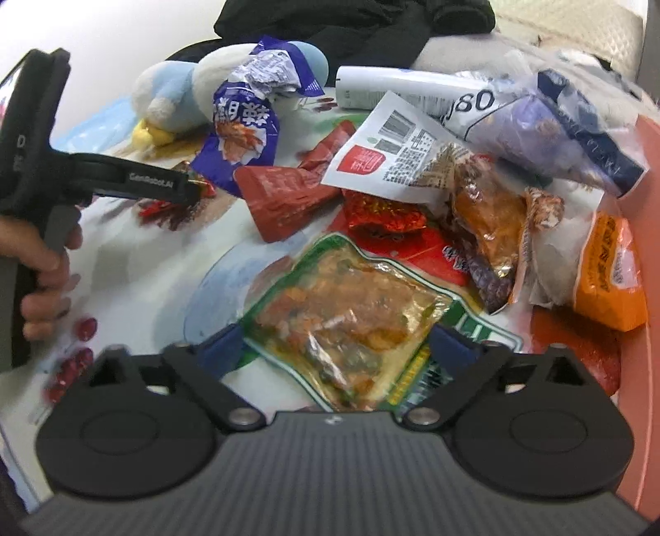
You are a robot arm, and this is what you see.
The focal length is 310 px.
Seen from the camera, the point at <479, 101> lies at a depth of 0.266 metres.
Depth-wise, of the point at <498, 261> and the point at <517, 376>, the nearer is the point at <517, 376>.
The difference in camera distance, the point at <275, 49> minus the point at <566, 147>, is 0.074 metres.
Looking through the camera, the point at <315, 223> is about 0.218 metres away.
From the point at <315, 223> to the point at <479, 101> it is 0.222 metres.
